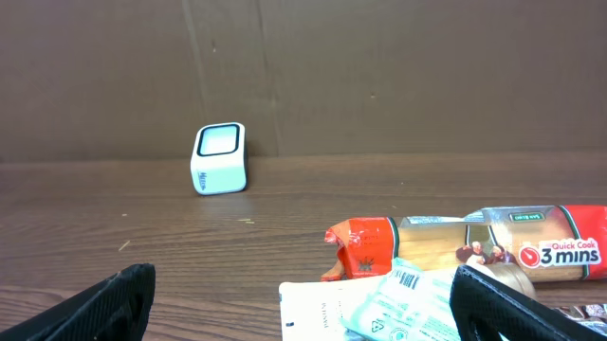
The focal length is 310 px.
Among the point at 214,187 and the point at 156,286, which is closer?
the point at 156,286

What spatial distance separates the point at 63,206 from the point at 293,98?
46.2 cm

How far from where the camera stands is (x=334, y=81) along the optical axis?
574mm

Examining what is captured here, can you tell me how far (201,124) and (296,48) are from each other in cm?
26.0

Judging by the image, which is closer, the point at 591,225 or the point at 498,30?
the point at 591,225

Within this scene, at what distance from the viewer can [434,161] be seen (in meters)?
0.561

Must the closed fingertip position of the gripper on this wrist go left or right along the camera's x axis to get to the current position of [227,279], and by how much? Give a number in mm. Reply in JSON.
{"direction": "left", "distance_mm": 83}

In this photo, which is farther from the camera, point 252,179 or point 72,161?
point 72,161

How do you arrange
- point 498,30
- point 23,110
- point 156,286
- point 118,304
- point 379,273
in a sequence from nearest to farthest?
1. point 118,304
2. point 379,273
3. point 156,286
4. point 498,30
5. point 23,110

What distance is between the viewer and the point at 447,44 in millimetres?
516

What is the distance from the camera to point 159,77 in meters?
0.628

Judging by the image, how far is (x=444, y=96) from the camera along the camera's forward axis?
55.2 centimetres

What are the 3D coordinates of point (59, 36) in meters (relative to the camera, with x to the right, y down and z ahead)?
(-0.496, -0.273, 0.626)

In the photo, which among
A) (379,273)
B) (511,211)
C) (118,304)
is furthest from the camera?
(511,211)

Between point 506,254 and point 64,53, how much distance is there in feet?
2.770

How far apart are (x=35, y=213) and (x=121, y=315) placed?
0.616 metres

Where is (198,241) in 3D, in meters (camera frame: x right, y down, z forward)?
(-0.139, 0.098, 0.417)

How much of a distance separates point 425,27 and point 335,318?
1.561ft

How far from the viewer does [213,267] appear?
1.209 ft

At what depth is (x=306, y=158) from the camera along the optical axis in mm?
630

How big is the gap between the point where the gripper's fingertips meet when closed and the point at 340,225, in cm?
20.6

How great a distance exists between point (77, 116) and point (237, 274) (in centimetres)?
61.8

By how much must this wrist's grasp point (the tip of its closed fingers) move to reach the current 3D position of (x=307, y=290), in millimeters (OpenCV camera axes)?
(7, 79, 193)

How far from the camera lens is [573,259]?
290 mm

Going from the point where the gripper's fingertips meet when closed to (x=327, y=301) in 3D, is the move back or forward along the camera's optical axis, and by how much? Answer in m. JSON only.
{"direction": "forward", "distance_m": 0.176}

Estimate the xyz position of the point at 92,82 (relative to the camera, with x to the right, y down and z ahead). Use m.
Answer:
(-0.451, -0.187, 0.660)

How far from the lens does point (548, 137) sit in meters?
0.552
